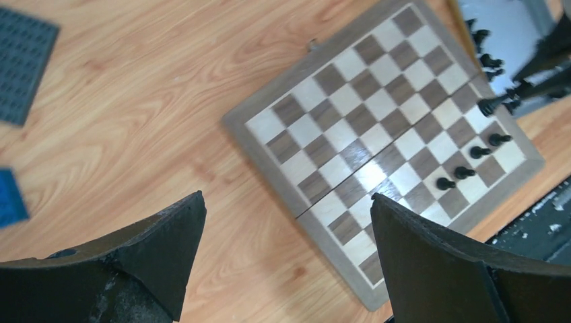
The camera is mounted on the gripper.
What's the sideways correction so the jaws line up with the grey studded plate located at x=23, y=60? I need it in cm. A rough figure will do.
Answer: 31 centimetres to the left.
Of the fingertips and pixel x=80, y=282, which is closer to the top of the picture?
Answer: The fingertips.
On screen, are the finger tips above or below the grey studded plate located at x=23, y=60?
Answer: Below.
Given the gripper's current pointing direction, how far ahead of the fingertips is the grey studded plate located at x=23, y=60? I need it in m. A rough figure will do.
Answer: 0.22 metres.
